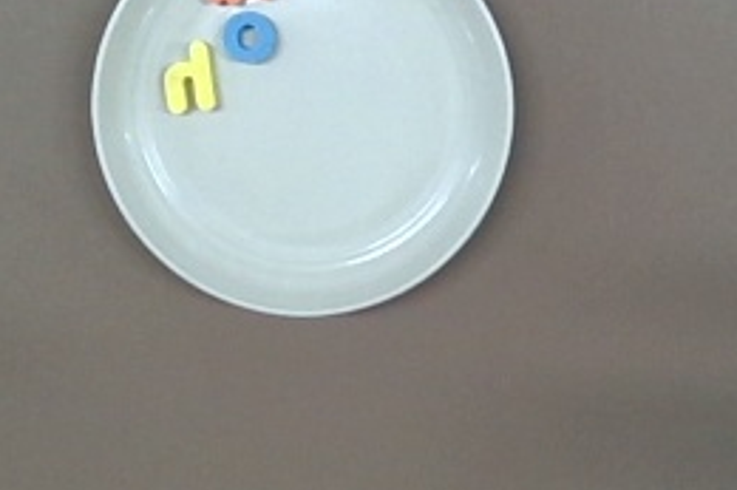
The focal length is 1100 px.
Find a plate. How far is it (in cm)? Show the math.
Pixel: (335, 174)
Edge pixels: (92, 107), (511, 107)
Apparent span = 511 - 92 = 419 px
True span: about 19.8 cm
Depth = focal length * true span / apparent span = 1100 * 19.8 / 419 = 52.0 cm
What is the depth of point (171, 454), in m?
0.570
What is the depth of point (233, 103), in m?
0.537
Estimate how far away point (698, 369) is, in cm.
56.4
